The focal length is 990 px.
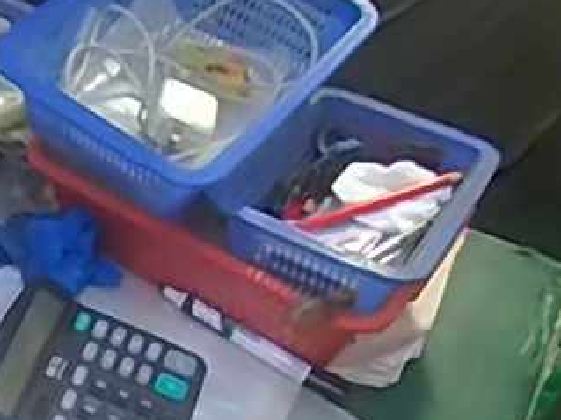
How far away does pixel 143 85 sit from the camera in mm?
833

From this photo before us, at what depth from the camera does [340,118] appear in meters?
0.881

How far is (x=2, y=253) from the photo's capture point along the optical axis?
2.558 ft

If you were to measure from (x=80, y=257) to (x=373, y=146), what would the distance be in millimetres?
259

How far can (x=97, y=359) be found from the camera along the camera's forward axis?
0.700 metres

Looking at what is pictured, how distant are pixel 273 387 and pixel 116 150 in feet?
0.735

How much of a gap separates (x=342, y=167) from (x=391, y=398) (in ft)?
0.616

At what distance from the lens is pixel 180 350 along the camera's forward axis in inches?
28.80

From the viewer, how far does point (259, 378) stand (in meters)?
0.765

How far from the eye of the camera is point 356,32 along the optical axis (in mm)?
821

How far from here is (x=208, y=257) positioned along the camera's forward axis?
2.417 feet

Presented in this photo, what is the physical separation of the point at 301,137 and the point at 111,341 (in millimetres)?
253

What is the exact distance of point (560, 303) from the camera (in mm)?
930

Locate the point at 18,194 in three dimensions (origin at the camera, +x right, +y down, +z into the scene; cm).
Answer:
(-23.3, -1.7, 87.1)

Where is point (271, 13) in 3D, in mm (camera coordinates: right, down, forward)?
(-11, -167, 888)

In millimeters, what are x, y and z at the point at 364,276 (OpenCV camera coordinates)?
(54, 45, 684)
